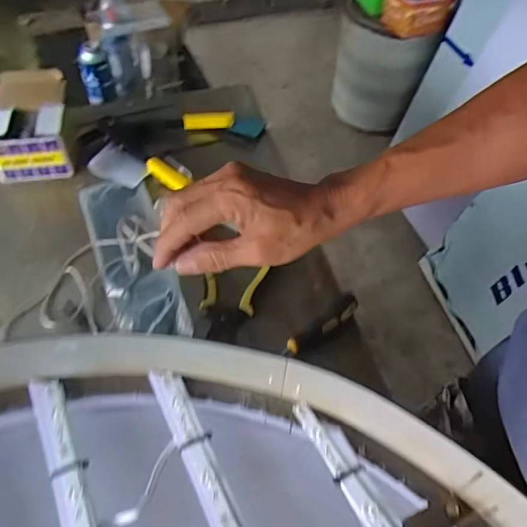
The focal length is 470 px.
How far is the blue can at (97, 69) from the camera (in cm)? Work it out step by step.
Edges: (86, 41), (105, 103)
Physical size ≈ 14.4 cm
Size in pixels = sqrt((105 - 86)^2 + (103 - 41)^2) = 65 px
Distance = focal length * physical size / size in pixels = 470 * 14.4 / 65 = 104.1 cm
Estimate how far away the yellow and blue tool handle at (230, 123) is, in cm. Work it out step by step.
Edges: (182, 118), (265, 127)
Physical size ≈ 14.8 cm
Size in pixels = sqrt((265 - 182)^2 + (127 - 118)^2) = 83 px
Distance = focal length * physical size / size in pixels = 470 * 14.8 / 83 = 83.8 cm
